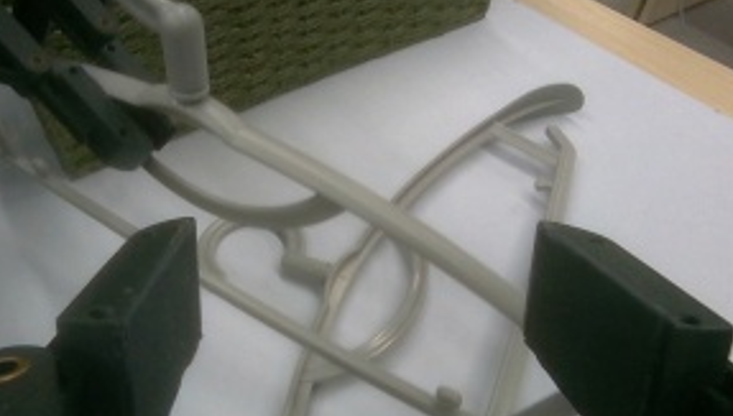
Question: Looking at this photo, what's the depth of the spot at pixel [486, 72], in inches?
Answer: 17.9 in

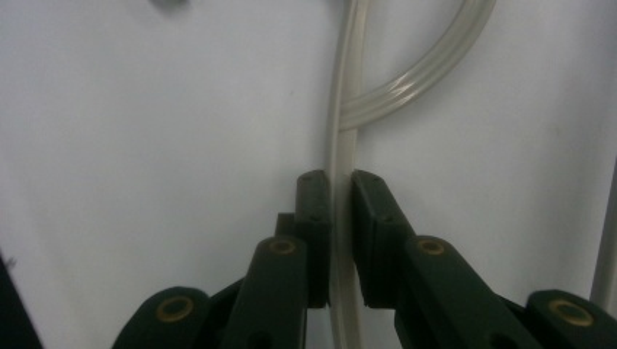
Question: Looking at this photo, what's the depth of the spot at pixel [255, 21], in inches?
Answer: 4.8 in

